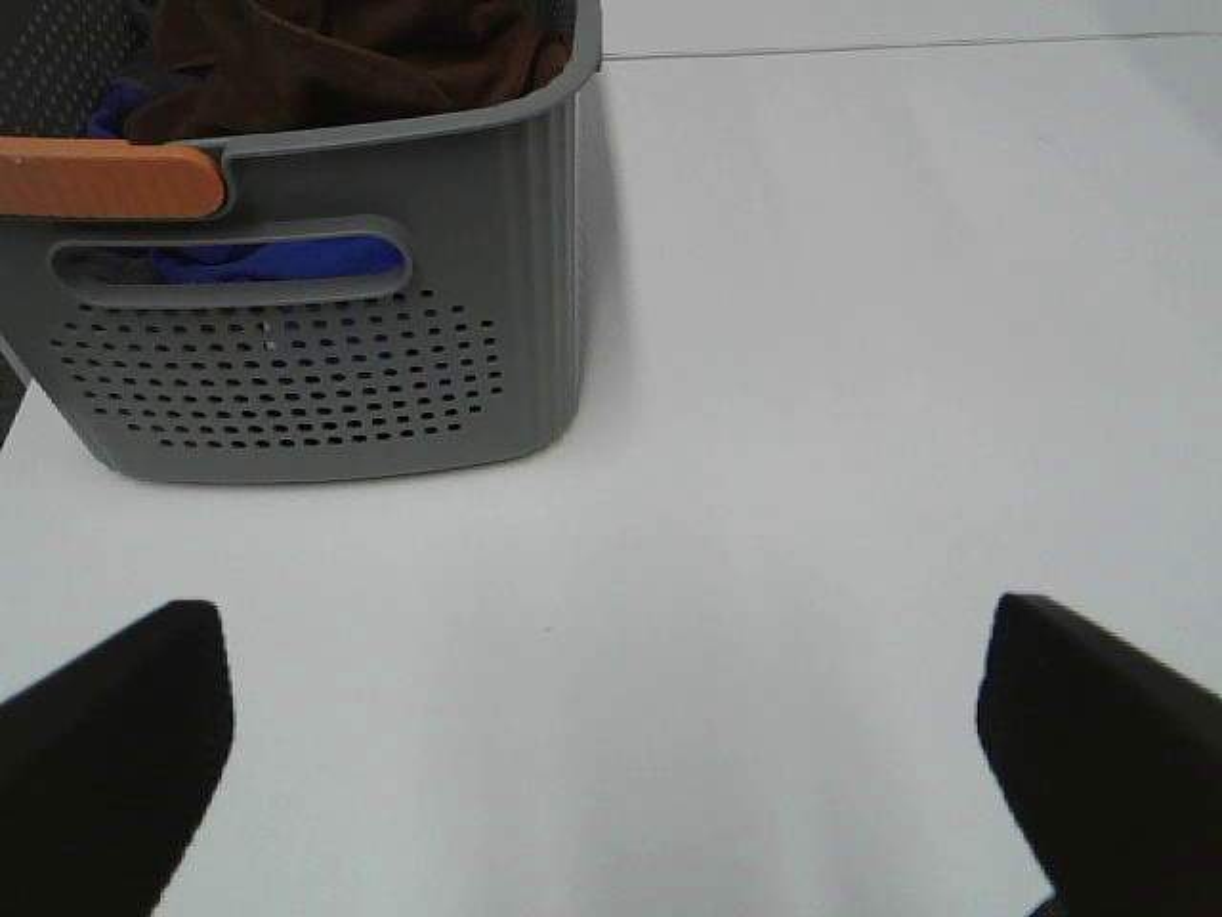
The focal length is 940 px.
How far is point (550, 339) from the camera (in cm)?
39.0
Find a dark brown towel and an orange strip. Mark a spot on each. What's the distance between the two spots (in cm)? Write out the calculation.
Dark brown towel: pixel (352, 58), depth ≈ 42.9 cm
Orange strip: pixel (105, 176), depth ≈ 28.4 cm
Offset across the image ≈ 9.7 cm
Depth offset = 42.9 - 28.4 = 14.5 cm
Total distance = sqrt(offset across the image^2 + depth offset^2) = sqrt(9.7^2 + 14.5^2) = 17.4 cm
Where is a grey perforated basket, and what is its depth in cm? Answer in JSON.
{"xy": [323, 373], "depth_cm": 37.3}
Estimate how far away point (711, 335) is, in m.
0.504
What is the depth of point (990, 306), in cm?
51.7
